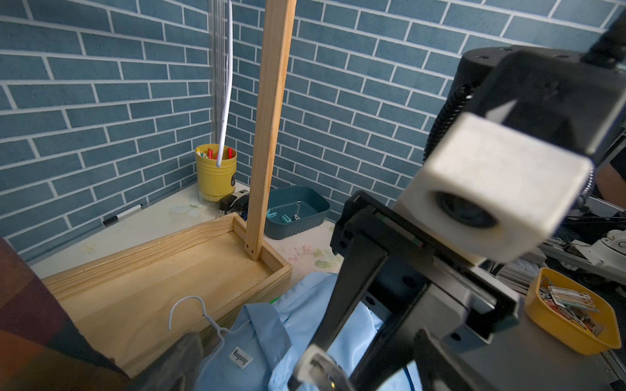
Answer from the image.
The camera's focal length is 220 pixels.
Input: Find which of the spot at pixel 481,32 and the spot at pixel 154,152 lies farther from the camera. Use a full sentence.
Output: Between the spot at pixel 154,152 and the spot at pixel 481,32, the one that lies farther from the camera is the spot at pixel 154,152.
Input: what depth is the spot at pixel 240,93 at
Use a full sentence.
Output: The camera sees the spot at pixel 240,93 at a depth of 29.2in.
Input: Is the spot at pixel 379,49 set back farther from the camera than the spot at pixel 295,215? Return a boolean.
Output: false
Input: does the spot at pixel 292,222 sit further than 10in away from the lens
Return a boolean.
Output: true
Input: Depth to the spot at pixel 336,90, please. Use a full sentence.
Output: The spot at pixel 336,90 sits 25.3in from the camera.
